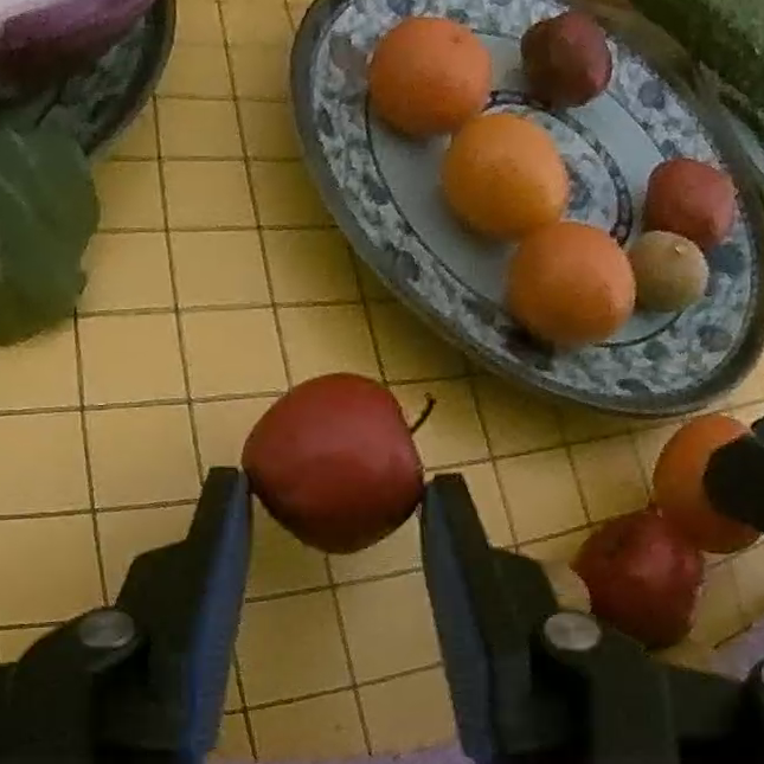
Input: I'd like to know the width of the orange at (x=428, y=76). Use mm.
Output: 34
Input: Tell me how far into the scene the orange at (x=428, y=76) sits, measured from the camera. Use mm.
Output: 185
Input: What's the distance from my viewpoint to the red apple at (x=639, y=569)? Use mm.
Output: 141
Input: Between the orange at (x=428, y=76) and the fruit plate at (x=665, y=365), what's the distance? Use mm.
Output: 105
